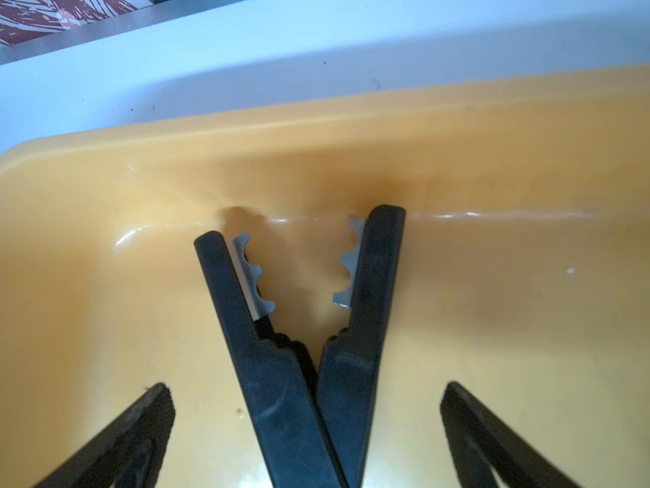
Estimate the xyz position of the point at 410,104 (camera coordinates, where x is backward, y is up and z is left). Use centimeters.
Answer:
(-8.4, 3.9, -2.6)

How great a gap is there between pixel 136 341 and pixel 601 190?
246 millimetres

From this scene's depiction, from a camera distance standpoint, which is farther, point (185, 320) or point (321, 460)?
point (185, 320)

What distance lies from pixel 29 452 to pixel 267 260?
0.15 m

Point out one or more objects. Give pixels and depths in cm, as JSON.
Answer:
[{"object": "storage box", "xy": [96, 143], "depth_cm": 9.9}, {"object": "black pruning pliers", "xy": [256, 362], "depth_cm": 12.4}]

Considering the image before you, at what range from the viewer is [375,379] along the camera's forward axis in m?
0.12

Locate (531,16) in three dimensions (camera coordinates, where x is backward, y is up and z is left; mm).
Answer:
(-155, 116, -111)

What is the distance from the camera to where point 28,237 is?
0.12 m

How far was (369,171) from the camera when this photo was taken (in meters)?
0.12

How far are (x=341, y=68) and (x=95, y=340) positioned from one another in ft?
0.71

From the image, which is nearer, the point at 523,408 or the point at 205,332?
the point at 523,408

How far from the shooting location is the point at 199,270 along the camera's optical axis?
0.16 metres

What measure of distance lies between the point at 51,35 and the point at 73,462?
0.34 m

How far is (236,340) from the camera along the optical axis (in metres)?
0.13

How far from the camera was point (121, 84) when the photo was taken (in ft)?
0.62

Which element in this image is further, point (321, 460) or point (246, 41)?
point (246, 41)

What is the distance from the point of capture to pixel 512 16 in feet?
0.51

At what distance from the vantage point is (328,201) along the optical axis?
0.14 meters
